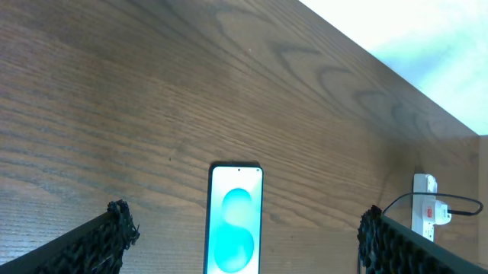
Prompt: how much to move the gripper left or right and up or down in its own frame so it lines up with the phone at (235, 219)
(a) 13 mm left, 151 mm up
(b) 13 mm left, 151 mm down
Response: (b)

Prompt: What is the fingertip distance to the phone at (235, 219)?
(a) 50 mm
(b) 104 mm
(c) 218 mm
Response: (c)

